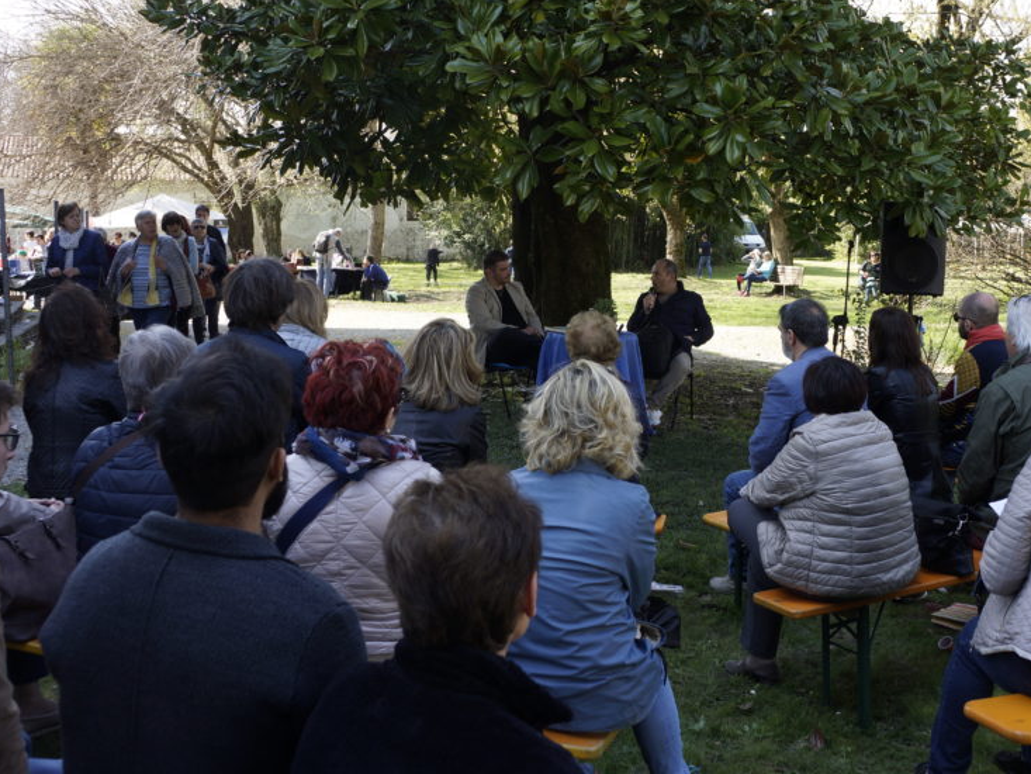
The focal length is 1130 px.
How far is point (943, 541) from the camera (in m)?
4.66
